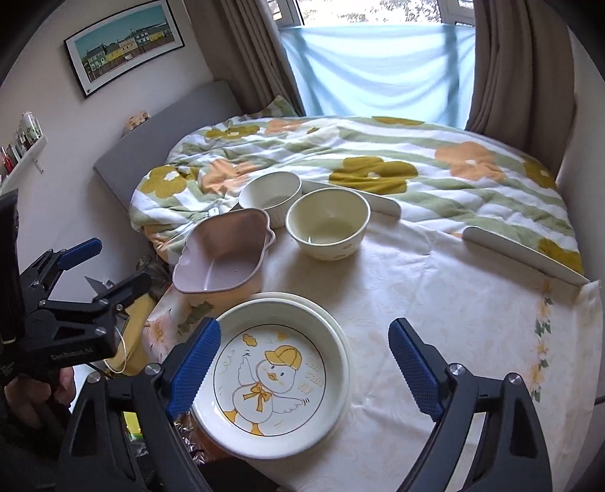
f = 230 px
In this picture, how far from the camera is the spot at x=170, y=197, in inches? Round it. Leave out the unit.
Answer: 31
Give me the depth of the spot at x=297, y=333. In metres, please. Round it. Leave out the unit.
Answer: 0.24
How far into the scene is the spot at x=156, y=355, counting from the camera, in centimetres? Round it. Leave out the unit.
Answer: 28
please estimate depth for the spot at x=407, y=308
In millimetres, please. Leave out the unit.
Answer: 244
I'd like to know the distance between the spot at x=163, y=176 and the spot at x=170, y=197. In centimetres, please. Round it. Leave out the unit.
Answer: 17
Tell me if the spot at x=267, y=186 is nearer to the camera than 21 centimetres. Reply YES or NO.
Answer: NO
